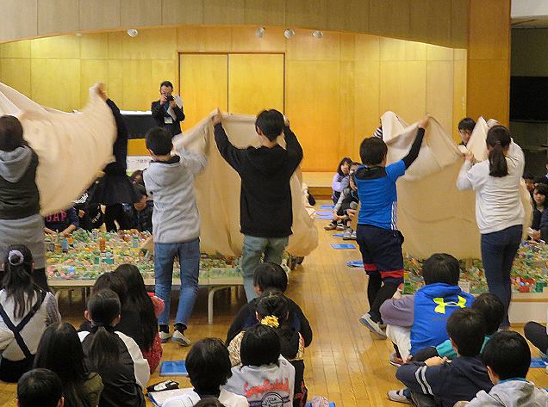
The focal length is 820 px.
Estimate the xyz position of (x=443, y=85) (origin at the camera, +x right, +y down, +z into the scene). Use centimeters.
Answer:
(271, -189, 1292)

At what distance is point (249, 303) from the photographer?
4227mm

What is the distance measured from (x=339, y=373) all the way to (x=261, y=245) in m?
1.00

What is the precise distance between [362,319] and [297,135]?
918 cm

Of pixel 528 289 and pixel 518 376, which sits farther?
pixel 528 289

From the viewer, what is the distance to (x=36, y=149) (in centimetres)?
583

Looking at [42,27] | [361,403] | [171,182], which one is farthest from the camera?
[42,27]

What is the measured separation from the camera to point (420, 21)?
39.4ft

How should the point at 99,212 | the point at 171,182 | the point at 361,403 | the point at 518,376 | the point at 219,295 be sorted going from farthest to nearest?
the point at 99,212 → the point at 219,295 → the point at 171,182 → the point at 361,403 → the point at 518,376

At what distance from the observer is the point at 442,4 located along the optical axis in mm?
11939

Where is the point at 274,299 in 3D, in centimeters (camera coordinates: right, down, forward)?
(0, 47, 402)

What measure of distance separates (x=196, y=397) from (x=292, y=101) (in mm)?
11915

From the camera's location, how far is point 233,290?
6885mm

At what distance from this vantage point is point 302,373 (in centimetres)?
415

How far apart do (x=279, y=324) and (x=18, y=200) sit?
2.08 m

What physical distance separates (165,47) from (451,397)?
11.8 metres

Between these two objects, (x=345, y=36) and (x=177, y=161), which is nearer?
(x=177, y=161)

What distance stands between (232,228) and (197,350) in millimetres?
3396

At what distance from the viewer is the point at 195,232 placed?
5.53m

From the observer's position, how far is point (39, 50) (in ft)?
47.1

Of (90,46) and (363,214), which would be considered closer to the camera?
(363,214)

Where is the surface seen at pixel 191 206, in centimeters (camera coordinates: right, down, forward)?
(-55, 2, 554)

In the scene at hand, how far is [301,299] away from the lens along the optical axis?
6.86m
